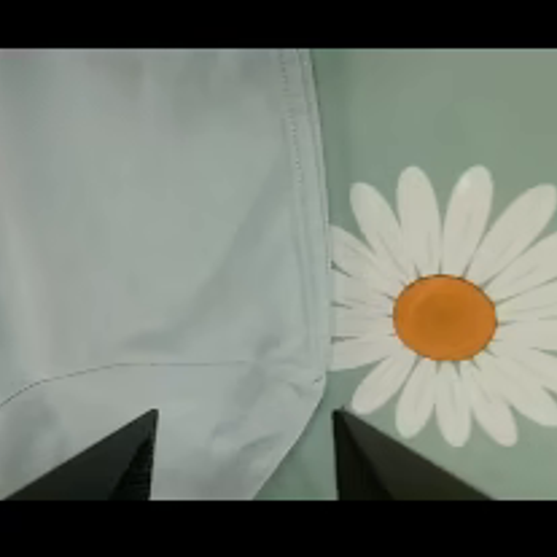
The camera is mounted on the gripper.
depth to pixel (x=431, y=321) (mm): 261
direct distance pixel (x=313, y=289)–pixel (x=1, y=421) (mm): 236
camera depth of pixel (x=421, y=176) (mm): 237
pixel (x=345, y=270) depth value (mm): 265
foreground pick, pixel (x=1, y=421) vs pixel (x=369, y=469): pixel (x=369, y=469)
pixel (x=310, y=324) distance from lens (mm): 281
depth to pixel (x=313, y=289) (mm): 272
